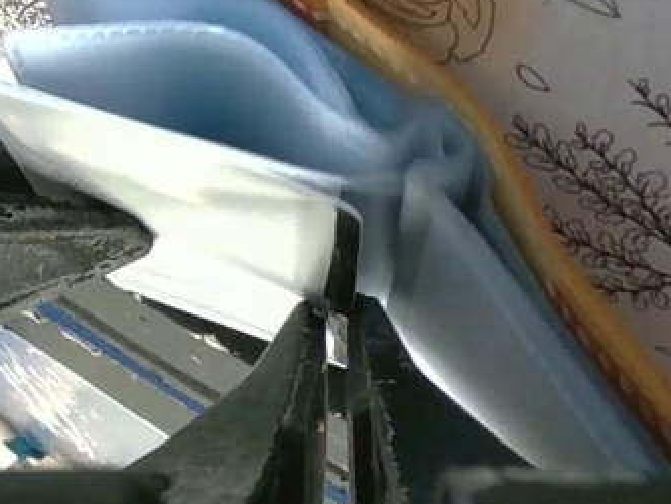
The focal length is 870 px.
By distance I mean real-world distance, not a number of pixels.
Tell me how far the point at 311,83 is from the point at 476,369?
0.138ft

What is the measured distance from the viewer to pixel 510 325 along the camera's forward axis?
0.10 m

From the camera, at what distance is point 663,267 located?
116mm

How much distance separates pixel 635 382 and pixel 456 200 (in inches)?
1.22

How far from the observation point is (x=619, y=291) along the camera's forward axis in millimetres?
126

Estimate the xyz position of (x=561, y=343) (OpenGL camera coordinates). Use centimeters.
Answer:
(2.7, -1.1, -10.5)

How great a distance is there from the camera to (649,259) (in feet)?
0.38

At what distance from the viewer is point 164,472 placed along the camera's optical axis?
0.258ft

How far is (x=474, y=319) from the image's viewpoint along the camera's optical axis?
0.11 metres

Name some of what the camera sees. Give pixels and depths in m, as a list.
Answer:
- credit card (341,244): 0.120 m

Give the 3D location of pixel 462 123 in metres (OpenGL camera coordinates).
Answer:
(0.016, 0.016, -0.106)

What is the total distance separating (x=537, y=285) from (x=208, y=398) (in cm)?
20.9

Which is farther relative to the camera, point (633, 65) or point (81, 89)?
point (81, 89)

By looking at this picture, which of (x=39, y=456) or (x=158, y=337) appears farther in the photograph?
(x=39, y=456)

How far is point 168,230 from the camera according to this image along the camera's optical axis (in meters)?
0.15

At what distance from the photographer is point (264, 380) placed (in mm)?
106

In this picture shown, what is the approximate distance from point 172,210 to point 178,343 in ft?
0.47

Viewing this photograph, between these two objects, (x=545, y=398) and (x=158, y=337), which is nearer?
(x=545, y=398)
